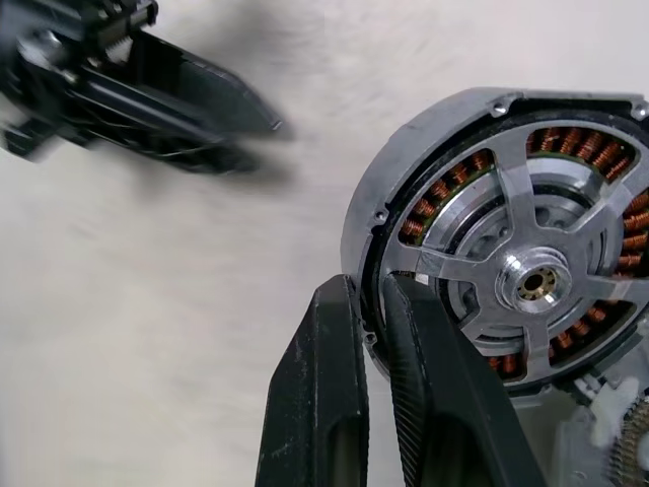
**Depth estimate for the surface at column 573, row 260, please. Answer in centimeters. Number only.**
9.7

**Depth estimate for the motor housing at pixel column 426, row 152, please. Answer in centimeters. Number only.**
8.3

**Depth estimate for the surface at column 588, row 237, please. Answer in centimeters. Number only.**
9.5

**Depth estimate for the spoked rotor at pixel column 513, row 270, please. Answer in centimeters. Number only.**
9.4

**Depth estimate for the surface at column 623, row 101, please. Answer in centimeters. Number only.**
8.3

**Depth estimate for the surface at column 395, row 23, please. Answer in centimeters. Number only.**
18.0

